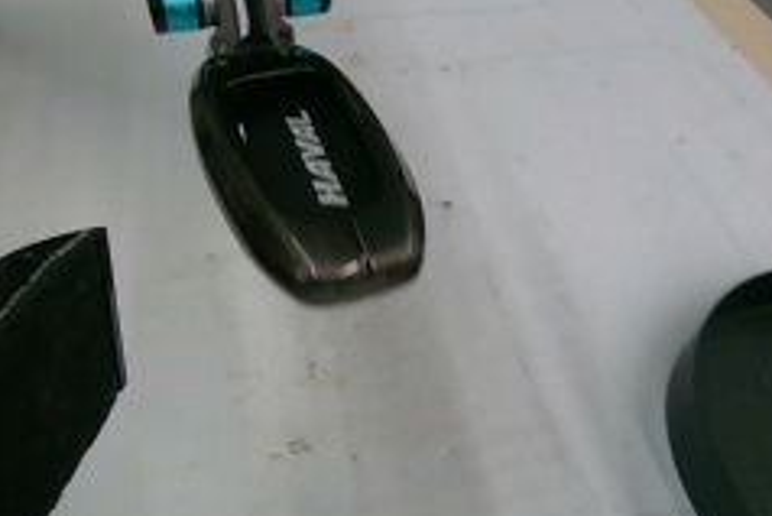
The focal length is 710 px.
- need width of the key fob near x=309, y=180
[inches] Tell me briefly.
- To fit around the key fob near x=309, y=180, the fingers should spread 1.6 in.
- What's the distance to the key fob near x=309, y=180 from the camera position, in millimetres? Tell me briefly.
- Seen from the camera, the key fob near x=309, y=180 lies at a depth of 150 mm.
